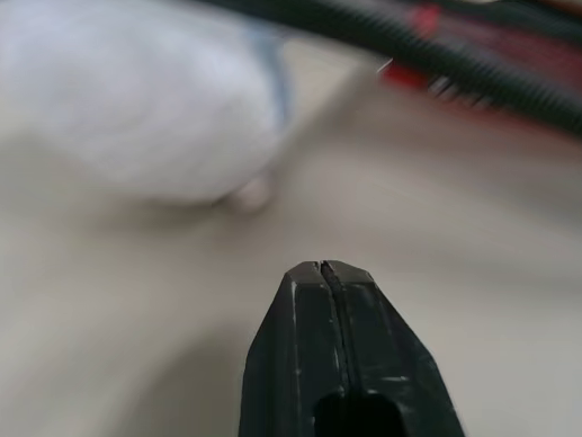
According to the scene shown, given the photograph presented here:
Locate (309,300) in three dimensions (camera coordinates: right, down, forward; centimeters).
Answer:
(0.3, 1.3, 7.1)

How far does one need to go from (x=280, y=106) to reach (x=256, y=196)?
3.7cm

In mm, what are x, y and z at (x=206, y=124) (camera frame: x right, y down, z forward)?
(-20, -22, 107)

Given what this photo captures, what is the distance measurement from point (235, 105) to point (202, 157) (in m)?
0.02

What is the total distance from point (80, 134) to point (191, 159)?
0.03 m

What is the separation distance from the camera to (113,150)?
0.11m

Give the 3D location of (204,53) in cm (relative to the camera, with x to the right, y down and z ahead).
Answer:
(-2.0, -3.7, 10.1)

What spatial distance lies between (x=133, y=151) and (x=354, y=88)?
0.11 m

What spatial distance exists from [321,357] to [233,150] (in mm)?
65

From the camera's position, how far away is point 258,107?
10.9cm

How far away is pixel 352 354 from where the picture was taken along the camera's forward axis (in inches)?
2.46

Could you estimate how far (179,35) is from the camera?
99 millimetres

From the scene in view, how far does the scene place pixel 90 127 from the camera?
0.11m

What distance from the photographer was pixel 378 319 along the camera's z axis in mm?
69

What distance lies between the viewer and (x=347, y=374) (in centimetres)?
6.0

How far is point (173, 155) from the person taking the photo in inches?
4.40

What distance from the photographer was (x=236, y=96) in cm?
10.5
